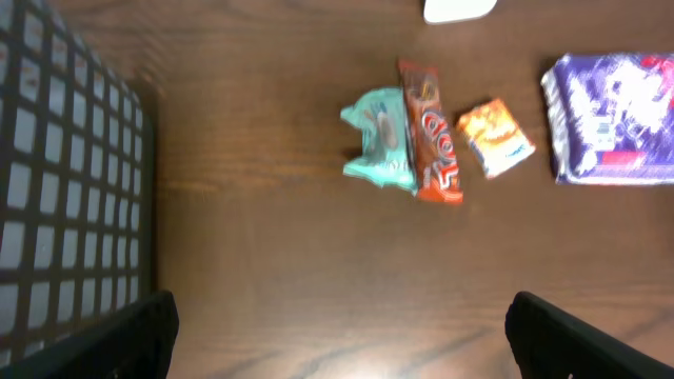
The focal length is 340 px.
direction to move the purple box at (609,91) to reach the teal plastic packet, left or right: left
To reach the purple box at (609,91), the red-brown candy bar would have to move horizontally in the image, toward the right.
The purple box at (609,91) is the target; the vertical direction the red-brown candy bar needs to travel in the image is up.
